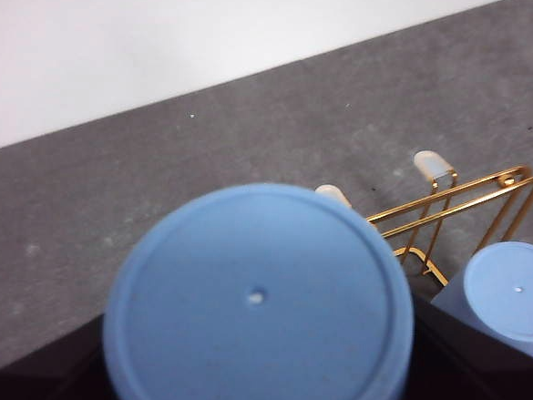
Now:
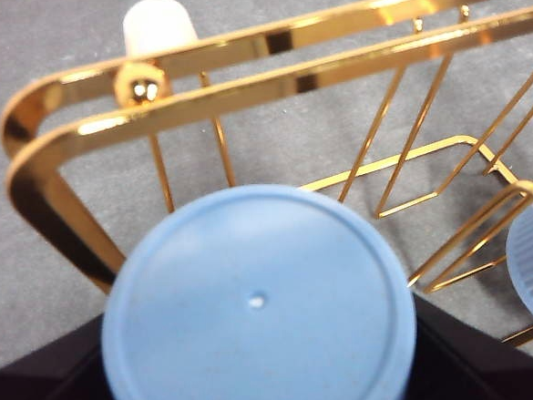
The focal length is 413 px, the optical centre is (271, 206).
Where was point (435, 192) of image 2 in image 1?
hidden
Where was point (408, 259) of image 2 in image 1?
hidden
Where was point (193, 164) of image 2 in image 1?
hidden
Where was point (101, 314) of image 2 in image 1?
on the gripper
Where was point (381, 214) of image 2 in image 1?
hidden
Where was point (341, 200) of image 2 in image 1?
hidden
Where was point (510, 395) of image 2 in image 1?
on the gripper
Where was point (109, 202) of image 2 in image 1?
hidden
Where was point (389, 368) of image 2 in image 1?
moved
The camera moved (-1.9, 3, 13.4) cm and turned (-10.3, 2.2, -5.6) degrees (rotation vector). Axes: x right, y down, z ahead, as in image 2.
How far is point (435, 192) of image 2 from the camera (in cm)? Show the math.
In image 1: hidden, so can't triangulate
Estimated depth ≈ 26.6 cm
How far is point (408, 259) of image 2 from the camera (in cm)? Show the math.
In image 1: hidden, so can't triangulate
Estimated depth ≈ 24.5 cm
